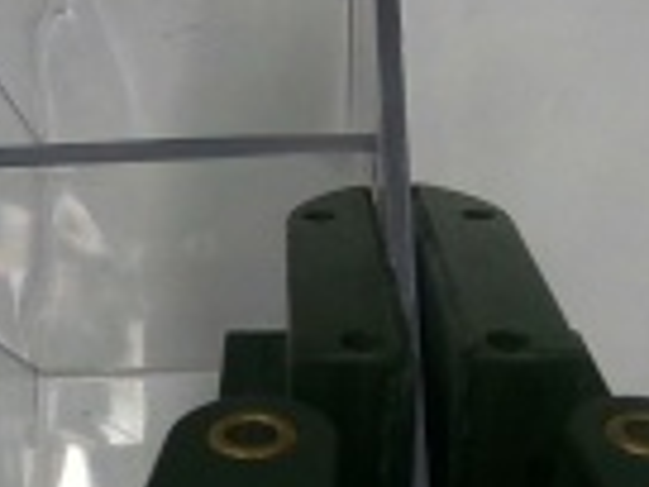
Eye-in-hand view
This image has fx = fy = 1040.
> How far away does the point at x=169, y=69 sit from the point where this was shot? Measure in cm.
It's 21.9 centimetres away.
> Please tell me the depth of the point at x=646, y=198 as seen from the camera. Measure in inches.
Roughly 8.2 inches.
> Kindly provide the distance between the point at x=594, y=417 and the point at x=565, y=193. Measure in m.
Close to 0.139 metres.
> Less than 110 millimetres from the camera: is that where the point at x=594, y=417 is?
yes
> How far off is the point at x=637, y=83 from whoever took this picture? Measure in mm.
The camera is 216 millimetres from the point at x=637, y=83.
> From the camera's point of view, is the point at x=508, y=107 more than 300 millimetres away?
no
